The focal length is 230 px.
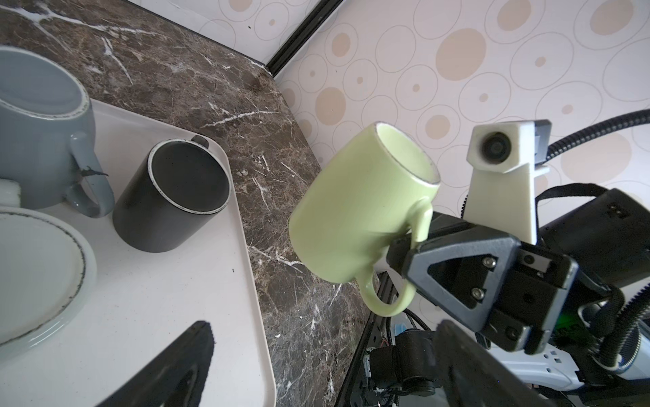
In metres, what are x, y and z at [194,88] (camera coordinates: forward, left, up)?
(0.415, 0.234, 0.198)

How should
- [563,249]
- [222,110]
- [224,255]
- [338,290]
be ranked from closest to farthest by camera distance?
1. [563,249]
2. [224,255]
3. [222,110]
4. [338,290]

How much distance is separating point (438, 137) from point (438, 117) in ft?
0.16

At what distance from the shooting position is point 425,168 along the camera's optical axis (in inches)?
6.18

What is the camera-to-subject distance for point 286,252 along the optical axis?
16.57 inches

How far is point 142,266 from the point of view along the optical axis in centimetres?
24.1

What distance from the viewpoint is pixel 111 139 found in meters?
0.27

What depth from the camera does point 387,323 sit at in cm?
58.0

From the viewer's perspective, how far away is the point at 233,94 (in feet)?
1.64

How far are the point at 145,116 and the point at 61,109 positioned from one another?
0.604 feet

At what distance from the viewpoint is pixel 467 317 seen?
0.15 meters

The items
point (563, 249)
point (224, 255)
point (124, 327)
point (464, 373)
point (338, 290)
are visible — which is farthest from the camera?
point (338, 290)

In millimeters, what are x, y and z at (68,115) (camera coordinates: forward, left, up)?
(158, 177, 58)

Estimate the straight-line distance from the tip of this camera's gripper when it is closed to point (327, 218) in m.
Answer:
0.07

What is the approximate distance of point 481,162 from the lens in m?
0.17

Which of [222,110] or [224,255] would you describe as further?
[222,110]

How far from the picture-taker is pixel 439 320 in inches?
26.31

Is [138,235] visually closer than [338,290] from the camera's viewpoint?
Yes

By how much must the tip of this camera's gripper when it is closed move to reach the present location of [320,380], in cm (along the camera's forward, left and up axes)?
(26.6, 0.1, -21.0)

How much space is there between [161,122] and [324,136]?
1.625 ft

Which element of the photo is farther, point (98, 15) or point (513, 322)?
point (98, 15)

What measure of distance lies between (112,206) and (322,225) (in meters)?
0.20

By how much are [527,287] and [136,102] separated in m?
0.47

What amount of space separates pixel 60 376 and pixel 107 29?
1.340 feet

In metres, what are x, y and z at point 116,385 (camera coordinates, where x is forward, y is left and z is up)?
(0.192, 0.174, -0.143)

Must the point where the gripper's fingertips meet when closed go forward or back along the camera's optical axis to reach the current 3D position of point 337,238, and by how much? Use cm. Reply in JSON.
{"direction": "forward", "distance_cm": 6.3}

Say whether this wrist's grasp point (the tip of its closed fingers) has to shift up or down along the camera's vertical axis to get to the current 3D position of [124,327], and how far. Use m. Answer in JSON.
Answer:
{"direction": "down", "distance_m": 0.056}
